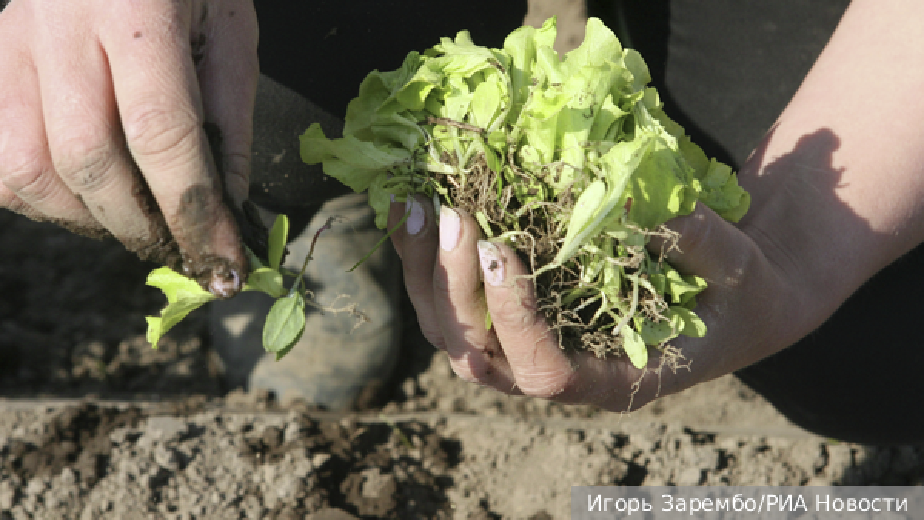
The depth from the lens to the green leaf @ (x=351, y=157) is twenty-seven centimetres.
